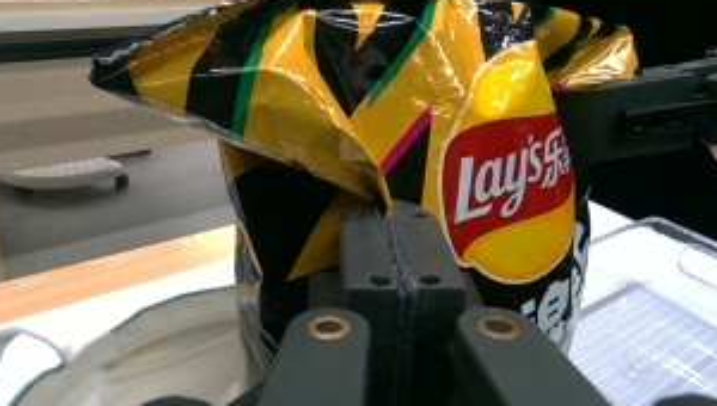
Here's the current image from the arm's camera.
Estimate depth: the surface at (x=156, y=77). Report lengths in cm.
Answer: Looks like 9.8 cm.
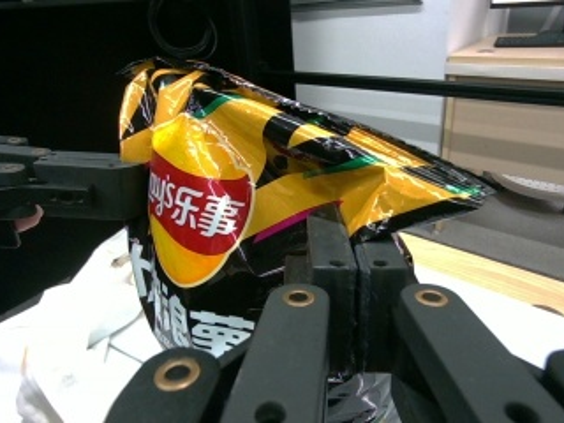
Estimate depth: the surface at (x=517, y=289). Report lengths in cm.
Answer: Looks like 47.8 cm.
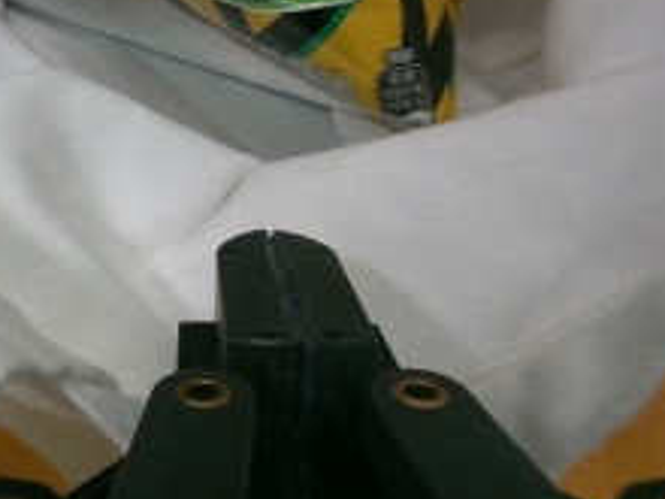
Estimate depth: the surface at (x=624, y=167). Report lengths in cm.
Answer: Looks like 10.8 cm.
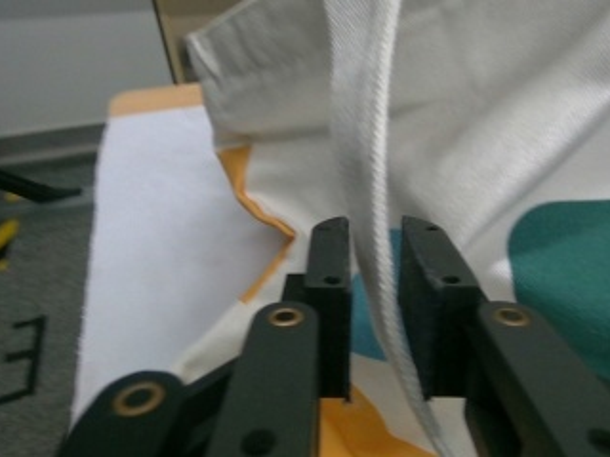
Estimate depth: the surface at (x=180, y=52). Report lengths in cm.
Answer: Looks like 139.6 cm.
